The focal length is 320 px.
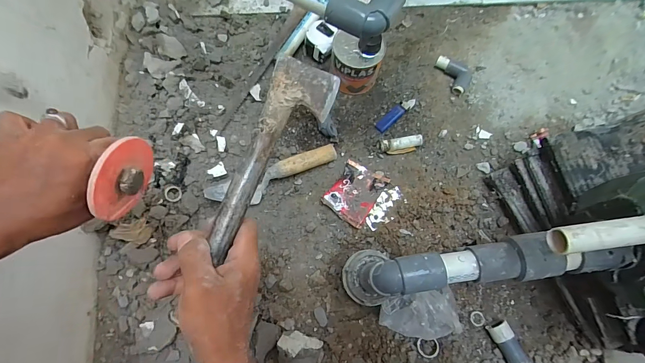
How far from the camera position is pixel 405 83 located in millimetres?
687

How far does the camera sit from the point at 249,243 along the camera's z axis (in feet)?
0.927

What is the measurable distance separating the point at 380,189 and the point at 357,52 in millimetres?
260

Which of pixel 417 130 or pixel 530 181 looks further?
pixel 417 130

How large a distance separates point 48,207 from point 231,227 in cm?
13.5

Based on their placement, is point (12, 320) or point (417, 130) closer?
point (12, 320)

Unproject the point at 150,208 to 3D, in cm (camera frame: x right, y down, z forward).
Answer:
(-28.8, 4.6, 53.6)

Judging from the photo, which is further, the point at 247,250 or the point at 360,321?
the point at 360,321

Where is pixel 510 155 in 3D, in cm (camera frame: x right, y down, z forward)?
(37.1, -5.1, 63.2)

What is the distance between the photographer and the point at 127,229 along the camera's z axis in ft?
1.674

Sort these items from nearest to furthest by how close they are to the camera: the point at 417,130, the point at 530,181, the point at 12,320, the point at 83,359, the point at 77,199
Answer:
the point at 77,199
the point at 12,320
the point at 83,359
the point at 530,181
the point at 417,130

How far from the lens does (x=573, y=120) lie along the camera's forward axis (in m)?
0.664

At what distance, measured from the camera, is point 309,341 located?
0.500 m

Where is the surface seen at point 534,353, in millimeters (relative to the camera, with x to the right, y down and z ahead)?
(345, 279, 521)

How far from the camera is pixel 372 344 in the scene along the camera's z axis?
0.514 m

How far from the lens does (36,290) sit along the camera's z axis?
0.399m

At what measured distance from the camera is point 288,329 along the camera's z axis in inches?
20.23

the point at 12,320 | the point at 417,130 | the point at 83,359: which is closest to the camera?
the point at 12,320

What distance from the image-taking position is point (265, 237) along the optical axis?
0.568m

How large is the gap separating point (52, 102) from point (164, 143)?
178 mm

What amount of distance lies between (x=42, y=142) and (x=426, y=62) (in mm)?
678

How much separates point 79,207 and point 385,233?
0.452 meters

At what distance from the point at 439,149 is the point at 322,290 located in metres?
0.355
